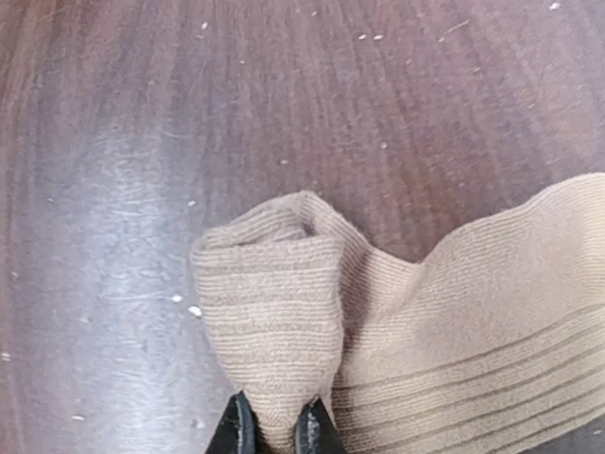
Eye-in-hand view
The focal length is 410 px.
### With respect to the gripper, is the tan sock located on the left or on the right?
right

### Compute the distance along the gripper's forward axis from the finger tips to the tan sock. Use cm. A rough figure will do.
1 cm

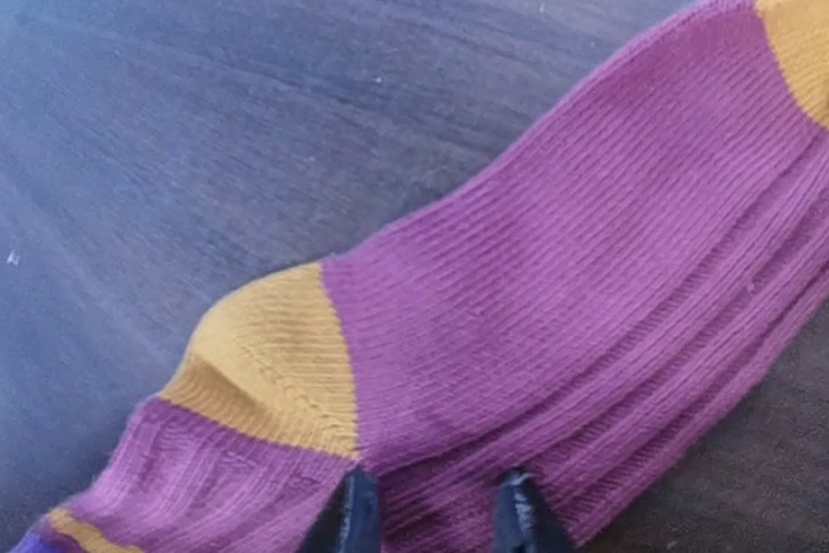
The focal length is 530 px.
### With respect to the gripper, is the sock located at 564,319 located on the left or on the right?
right

